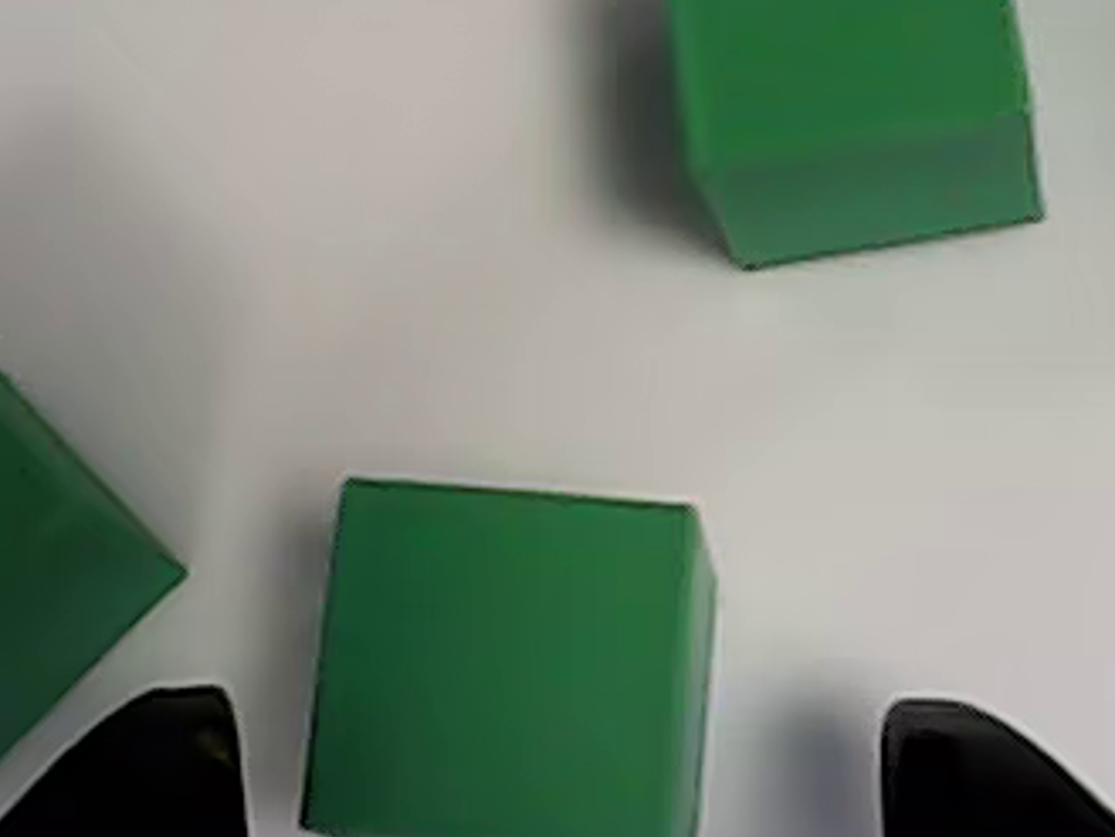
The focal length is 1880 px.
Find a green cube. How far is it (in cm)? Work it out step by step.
Location: (852, 72)
Edges: (679, 70), (1010, 15)
Apparent size = √((1010 − 679)² + (70 − 15)²) = 336 px
Real size ≈ 2.0 cm
Distance from the camera = focal length × real size ÷ apparent size = 1880 × 2.0 ÷ 336 = 11.2 cm
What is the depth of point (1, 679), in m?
0.11
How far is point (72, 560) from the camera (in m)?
0.11
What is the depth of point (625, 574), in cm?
9.8
